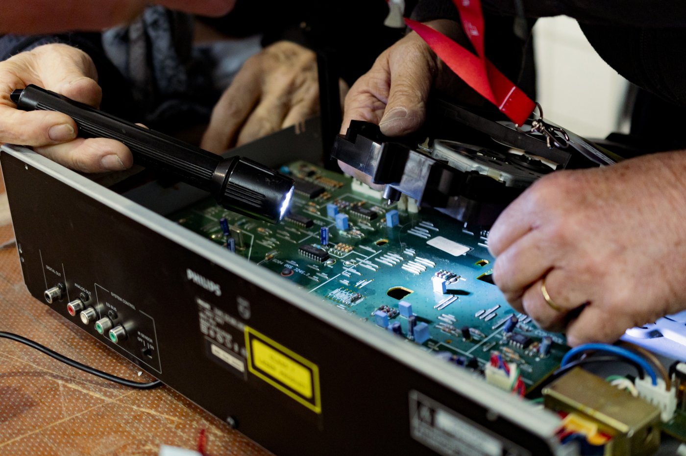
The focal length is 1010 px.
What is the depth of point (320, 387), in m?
0.495
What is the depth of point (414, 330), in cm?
55.6
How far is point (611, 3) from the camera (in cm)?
59.9
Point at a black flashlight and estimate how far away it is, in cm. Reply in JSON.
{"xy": [177, 158], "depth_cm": 61.0}
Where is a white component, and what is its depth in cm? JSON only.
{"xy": [658, 396], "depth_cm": 49.7}
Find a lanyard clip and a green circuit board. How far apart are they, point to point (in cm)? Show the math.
Lanyard clip: pixel (550, 132), depth: about 62.0 cm
Green circuit board: pixel (387, 269), depth: about 63.3 cm
Offset across the image: about 13.1 cm
Depth offset = 63.3 - 62.0 = 1.3 cm
Straight-line distance = sqrt(offset across the image^2 + depth offset^2) = sqrt(13.1^2 + 1.3^2) = 13.2 cm
